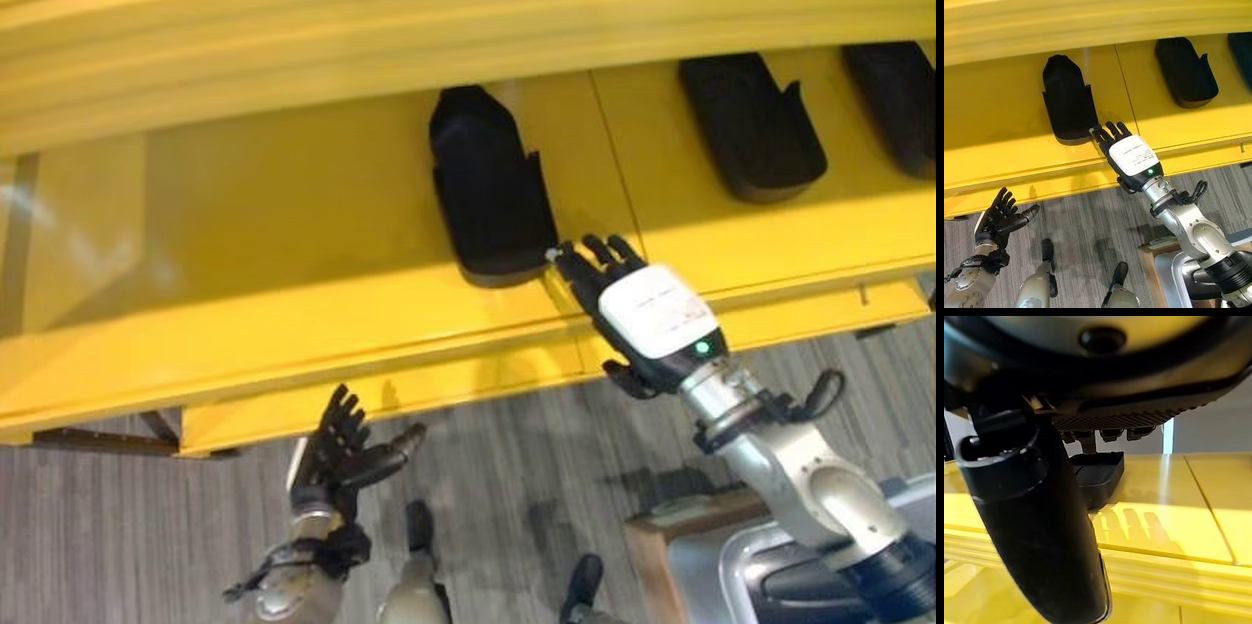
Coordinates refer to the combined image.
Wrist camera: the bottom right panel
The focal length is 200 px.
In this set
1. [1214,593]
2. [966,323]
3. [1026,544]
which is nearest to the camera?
[966,323]

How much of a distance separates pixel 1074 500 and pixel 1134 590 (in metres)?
0.154

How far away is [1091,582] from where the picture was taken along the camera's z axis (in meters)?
0.079

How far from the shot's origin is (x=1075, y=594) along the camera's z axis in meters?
0.074

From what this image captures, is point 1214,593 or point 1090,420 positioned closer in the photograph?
point 1090,420

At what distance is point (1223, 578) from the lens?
0.528 feet

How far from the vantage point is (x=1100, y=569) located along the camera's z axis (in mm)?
85

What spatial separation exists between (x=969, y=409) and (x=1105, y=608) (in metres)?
0.096

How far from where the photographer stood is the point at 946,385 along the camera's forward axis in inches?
2.11

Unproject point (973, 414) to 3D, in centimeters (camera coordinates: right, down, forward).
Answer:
(-3.6, -1.6, 5.7)

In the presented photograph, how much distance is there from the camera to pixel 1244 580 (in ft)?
0.517

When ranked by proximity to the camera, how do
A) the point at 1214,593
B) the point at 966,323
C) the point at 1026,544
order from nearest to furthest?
the point at 966,323 → the point at 1026,544 → the point at 1214,593

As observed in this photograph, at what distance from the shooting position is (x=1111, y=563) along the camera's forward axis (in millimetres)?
183

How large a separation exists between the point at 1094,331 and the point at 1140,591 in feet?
0.650

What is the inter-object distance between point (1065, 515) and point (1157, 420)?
4.9cm

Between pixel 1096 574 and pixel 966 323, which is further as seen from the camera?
pixel 1096 574

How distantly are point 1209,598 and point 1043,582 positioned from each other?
0.161 m

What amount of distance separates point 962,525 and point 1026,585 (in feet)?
0.725

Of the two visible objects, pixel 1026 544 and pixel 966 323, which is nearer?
pixel 966 323

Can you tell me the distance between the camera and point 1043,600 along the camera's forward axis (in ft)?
0.235

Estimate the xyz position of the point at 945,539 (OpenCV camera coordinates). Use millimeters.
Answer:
(-192, 87, 238)

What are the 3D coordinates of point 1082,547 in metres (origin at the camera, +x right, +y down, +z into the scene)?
(-0.006, 0.029, 0.072)

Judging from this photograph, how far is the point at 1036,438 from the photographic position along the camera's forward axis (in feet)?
0.190
